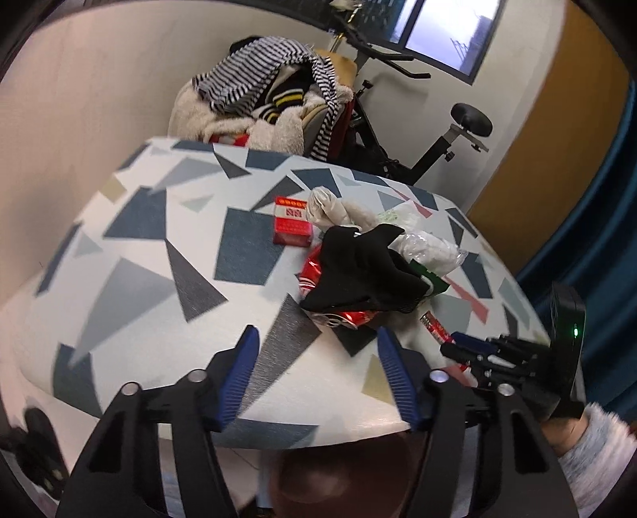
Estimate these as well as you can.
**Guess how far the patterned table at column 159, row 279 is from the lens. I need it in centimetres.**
25.2

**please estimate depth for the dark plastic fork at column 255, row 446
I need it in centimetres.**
no dark plastic fork visible

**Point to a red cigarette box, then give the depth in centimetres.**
column 292, row 225, 34.8 centimeters

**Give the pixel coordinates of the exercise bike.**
column 433, row 154

